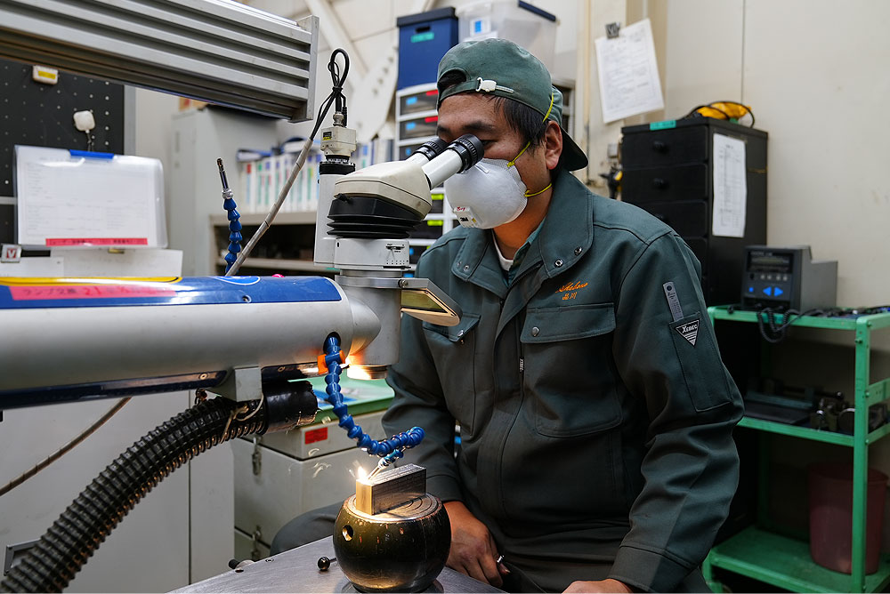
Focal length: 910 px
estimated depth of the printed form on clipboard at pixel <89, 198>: 1.84m.
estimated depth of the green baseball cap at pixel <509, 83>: 1.22m.
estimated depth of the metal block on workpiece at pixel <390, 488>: 0.92m.
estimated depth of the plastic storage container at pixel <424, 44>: 2.36m.
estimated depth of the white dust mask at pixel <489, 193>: 1.21m.
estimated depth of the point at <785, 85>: 2.07m.
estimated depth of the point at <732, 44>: 2.15m.
